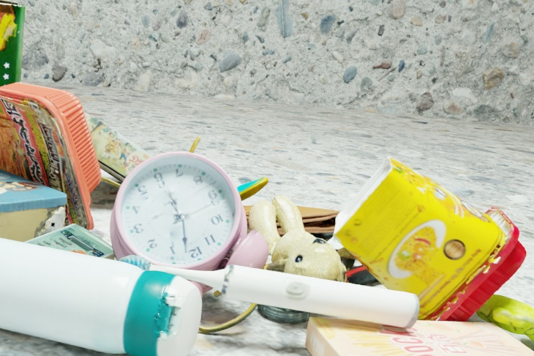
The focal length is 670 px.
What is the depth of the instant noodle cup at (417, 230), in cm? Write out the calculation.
Opposite edges: (368, 180), (495, 292)
Actual size parallel to the image plane ≈ 14.5 cm
Size in pixels = sqrt((495 - 368)^2 + (292 - 180)^2) = 169 px
Depth = focal length * actual size / size in pixels = 670 * 14.5 / 169 = 57.5 cm
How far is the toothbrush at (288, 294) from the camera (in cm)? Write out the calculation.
Opposite edges: (120, 259), (418, 306)
Actual size parallel to the image plane ≈ 22.4 cm
Size in pixels = sqrt((418 - 120)^2 + (306 - 259)^2) = 302 px
Depth = focal length * actual size / size in pixels = 670 * 22.4 / 302 = 49.7 cm
